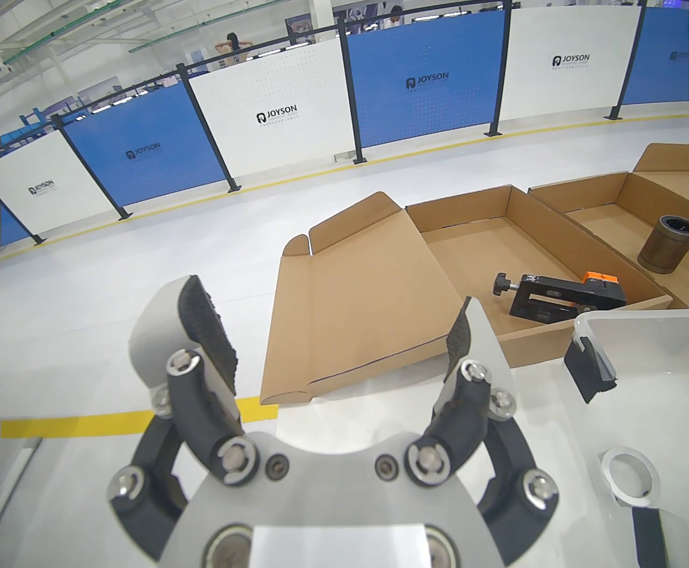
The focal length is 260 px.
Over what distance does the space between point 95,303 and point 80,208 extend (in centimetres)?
188.5

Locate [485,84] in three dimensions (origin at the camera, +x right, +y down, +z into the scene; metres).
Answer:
(1.444, -1.911, 2.330)

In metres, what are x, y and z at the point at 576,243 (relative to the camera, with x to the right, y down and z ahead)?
(0.357, -0.060, 0.361)

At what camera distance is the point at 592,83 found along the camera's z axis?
2.347 meters

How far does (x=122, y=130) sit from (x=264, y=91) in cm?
142.8

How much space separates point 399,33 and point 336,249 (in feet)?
8.645

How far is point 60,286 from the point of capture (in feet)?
6.395

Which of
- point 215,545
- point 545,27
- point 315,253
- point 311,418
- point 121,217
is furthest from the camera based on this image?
point 121,217

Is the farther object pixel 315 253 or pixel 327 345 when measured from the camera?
pixel 315 253

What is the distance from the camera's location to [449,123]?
2.557 m

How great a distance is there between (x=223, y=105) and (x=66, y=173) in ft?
6.048

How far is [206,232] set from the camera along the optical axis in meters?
2.129

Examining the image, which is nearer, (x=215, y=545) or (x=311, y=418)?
(x=215, y=545)

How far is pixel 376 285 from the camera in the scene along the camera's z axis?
38.9cm

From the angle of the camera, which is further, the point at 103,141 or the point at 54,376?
the point at 103,141

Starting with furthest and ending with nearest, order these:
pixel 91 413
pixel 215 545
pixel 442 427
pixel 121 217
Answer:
pixel 121 217
pixel 91 413
pixel 442 427
pixel 215 545

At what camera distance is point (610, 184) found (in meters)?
0.446

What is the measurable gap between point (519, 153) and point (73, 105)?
4.784 meters

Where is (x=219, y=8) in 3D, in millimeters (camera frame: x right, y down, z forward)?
(-1180, -2854, 2427)

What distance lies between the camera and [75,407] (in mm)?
1108

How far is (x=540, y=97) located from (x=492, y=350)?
3682mm

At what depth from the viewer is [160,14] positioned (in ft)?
7.987

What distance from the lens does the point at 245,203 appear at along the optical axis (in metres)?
2.396
